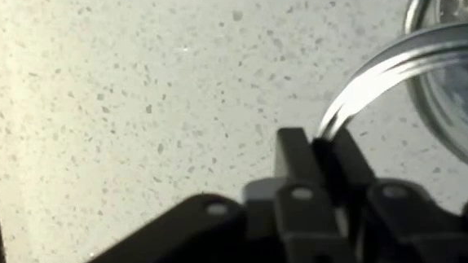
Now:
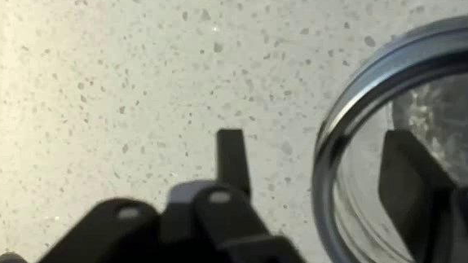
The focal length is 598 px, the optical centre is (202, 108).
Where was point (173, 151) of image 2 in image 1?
[211, 136]
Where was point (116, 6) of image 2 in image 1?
[122, 4]
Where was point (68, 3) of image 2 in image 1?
[71, 15]
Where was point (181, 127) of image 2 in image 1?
[215, 109]
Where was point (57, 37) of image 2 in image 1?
[65, 53]
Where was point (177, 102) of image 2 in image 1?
[205, 84]
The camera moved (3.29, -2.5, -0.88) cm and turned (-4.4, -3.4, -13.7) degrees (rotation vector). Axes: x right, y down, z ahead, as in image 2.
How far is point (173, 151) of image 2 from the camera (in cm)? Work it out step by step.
In image 1: (211, 136)
Lens distortion: small
Corrected for the turn = (211, 136) rotated by (4.4, 3.4, 13.7) degrees = (245, 96)
Disparity in x = 245 − 173 = 72 px
Pixels from centre = 245 − 202 = 43 px
Depth = (focal length × move right − pixels from centre × move ahead) ÷ disparity = (598 × 3.29 − 43 × (-0.88)) ÷ 72 = (1967.42 − (-37.84)) ÷ 72 = 2005.26 ÷ 72 = 27.9 cm
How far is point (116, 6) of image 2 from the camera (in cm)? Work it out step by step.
In image 1: (122, 4)
Lens distortion: small
Corrected for the turn = (122, 4) rotated by (4.4, 3.4, 13.7) degrees = (189, -55)
Disparity in x = 189 − 116 = 73 px
Pixels from centre = 189 − 202 = -13 px
Depth = (focal length × move right − pixels from centre × move ahead) ÷ disparity = (598 × 3.29 − (-13) × (-0.88)) ÷ 73 = (1967.42 − 11.44) ÷ 73 = 1955.98 ÷ 73 = 26.8 cm
